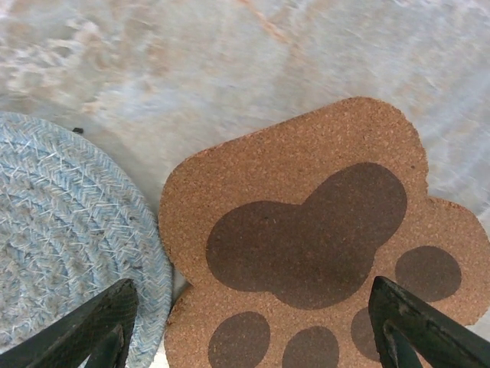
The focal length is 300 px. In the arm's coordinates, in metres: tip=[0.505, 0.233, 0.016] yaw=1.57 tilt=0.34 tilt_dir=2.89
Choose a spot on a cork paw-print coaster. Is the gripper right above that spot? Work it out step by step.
Cork paw-print coaster: pixel (283, 218)
Spot straight below the gripper: (253, 288)
Gap right in the image ≈ 0.010 m
Gap up in the image ≈ 0.023 m
Image right, in the arm's axes = (cos(yaw), sin(yaw)) = (cos(1.57), sin(1.57)) = (0.001, 1.000)
Image up, in the arm's axes = (-sin(yaw), cos(yaw)) = (-1.000, 0.001)
Move = gap right × image right + gap up × image up = 0.010 × (0.001, 1.000) + 0.023 × (-1.000, 0.001) = (-0.023, 0.010) m
New position = tip + move = (0.505, 0.233) + (-0.023, 0.010) = (0.482, 0.243) m
Distance to move = √((-0.023)² + 0.010²) = 0.025 m
Lined up (within 0.02 m)? 0.025 ≥ 0.02, so no
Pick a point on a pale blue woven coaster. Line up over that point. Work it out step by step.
Pale blue woven coaster: pixel (79, 231)
Spot straight below the gripper: (253, 288)
Gap right in the image ≈ -0.055 m
Gap up in the image ≈ 0.019 m
Image right, in the arm's axes = (cos(yaw), sin(yaw)) = (cos(1.57), sin(1.57)) = (0.001, 1.000)
Image up, in the arm's axes = (-sin(yaw), cos(yaw)) = (-1.000, 0.001)
Move = gap right × image right + gap up × image up = -0.055 × (0.001, 1.000) + 0.019 × (-1.000, 0.001) = (-0.019, -0.055) m
New position = tip + move = (0.505, 0.233) + (-0.019, -0.055) = (0.486, 0.178) m
Distance to move = √((-0.019)² + (-0.055)²) = 0.058 m
Lined up to begin with (within 0.02 m)? 0.058 ≥ 0.02, so no
